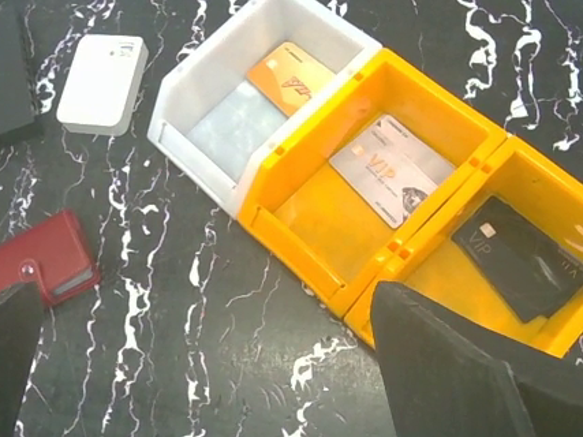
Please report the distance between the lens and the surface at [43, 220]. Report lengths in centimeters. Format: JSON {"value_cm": 55.0}
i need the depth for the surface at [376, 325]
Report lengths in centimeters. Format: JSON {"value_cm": 14.9}
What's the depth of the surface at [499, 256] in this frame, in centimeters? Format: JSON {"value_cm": 50.0}
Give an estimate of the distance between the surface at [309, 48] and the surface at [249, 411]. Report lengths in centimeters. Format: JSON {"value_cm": 33.4}
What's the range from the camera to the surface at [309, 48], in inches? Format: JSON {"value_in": 22.4}
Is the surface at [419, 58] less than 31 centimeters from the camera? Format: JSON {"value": false}
